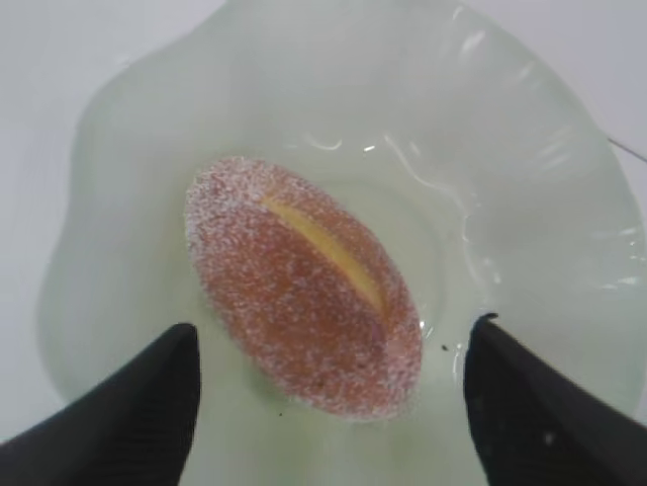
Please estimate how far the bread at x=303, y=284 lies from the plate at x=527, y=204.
11.5 centimetres
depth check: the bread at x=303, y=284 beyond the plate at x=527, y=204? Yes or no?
no
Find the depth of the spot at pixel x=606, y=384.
18.9 centimetres
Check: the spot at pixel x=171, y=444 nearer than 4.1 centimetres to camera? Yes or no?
no
